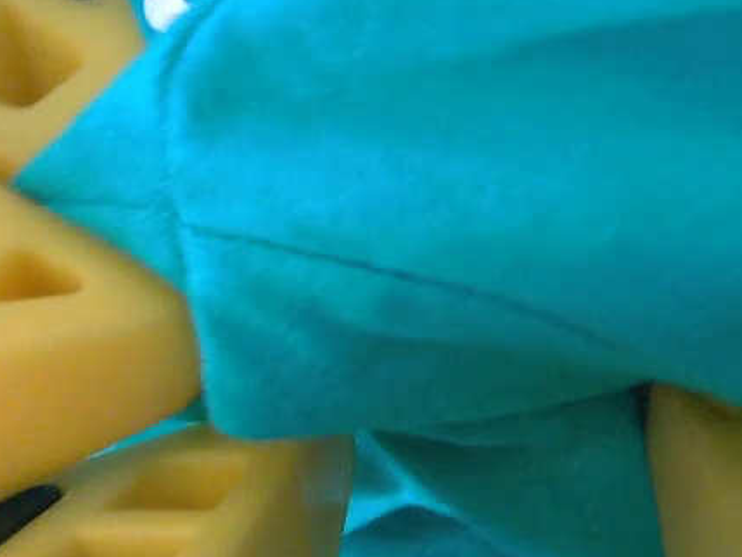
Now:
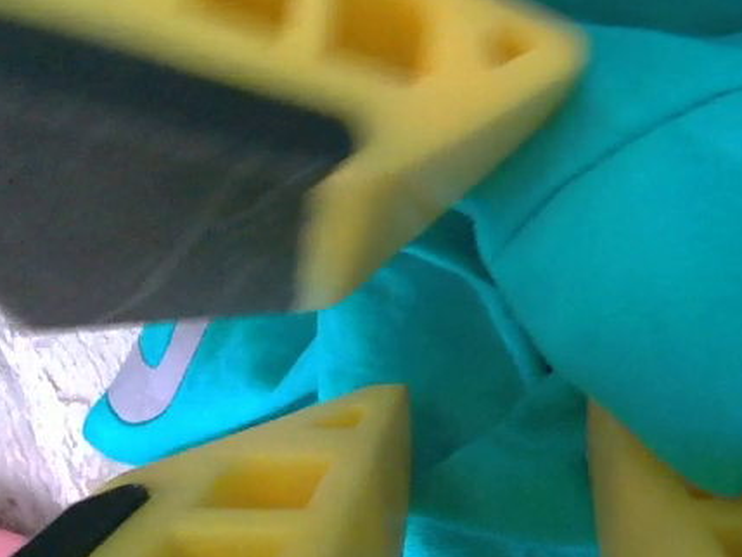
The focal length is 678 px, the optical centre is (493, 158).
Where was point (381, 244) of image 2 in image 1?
moved
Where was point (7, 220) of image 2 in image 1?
out of view
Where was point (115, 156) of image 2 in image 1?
out of view
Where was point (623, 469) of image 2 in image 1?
on the gripper
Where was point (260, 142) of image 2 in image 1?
out of view
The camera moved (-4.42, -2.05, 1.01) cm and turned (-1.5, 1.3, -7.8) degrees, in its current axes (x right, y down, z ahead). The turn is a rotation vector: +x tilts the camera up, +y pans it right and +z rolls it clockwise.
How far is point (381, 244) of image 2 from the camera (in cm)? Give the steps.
Same point in image 1: it moved, so can't triangulate
Depth ≈ 6.5 cm
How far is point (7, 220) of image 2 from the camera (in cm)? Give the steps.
Same point in image 1: out of view, so can't triangulate
Depth ≈ 5.0 cm
